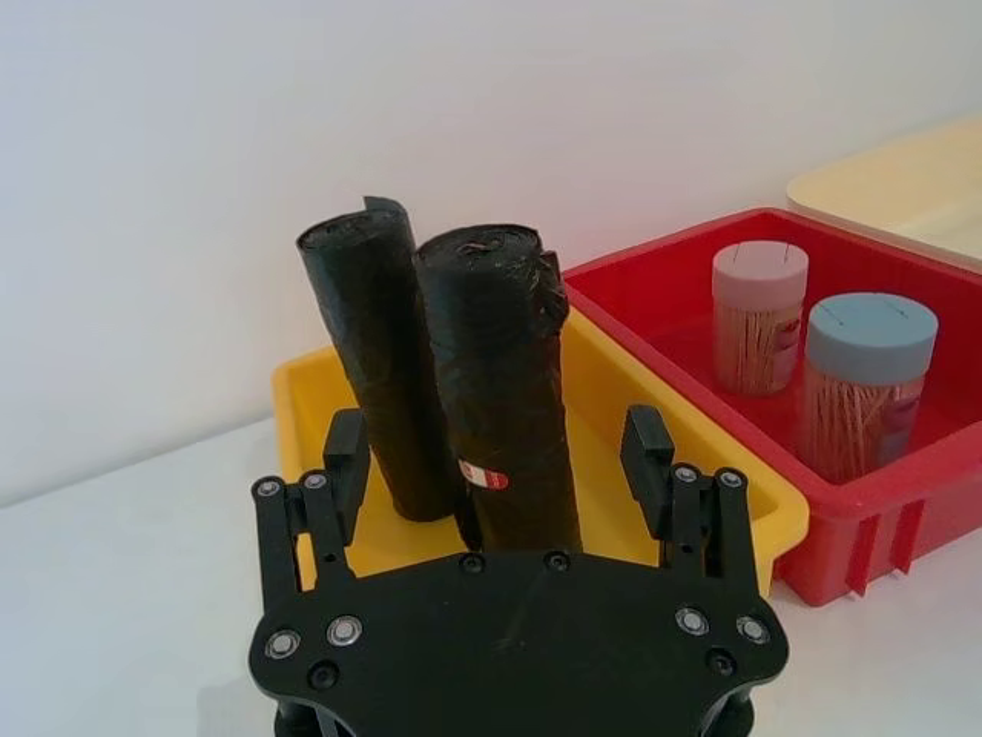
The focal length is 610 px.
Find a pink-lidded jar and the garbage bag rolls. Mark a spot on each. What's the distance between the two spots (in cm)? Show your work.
Pink-lidded jar: pixel (757, 306), depth ≈ 32.9 cm
Garbage bag rolls: pixel (499, 401), depth ≈ 21.6 cm
Offset in the image plane ≈ 15.0 cm
Depth offset = 32.9 − 21.6 = 11.3 cm
Total distance = √(offset in the image plane² + depth offset²) = √(15.0² + 11.3²) = 18.8 cm
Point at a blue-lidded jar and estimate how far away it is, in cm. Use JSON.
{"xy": [869, 378], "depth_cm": 25.9}
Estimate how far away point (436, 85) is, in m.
0.393
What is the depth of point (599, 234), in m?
0.480
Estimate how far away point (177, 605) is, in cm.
31.7
